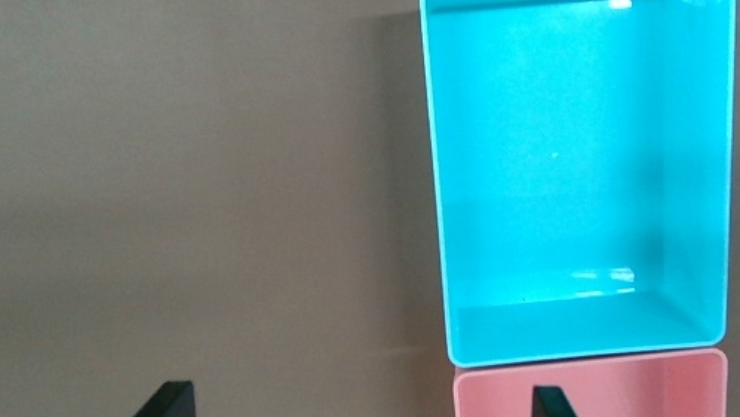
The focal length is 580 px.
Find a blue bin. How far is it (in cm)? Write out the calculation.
Location: (579, 83)
Edge pixels: (435, 173), (731, 150)
Size in pixels = √((731 - 435)² + (173 - 150)²) = 297 px
Real size ≈ 25.4 cm
Distance = focal length · real size / size in pixels = 580 · 25.4 / 297 = 49.6 cm
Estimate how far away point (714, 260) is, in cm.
48.7
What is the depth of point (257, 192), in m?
0.562
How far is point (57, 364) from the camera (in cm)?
59.6
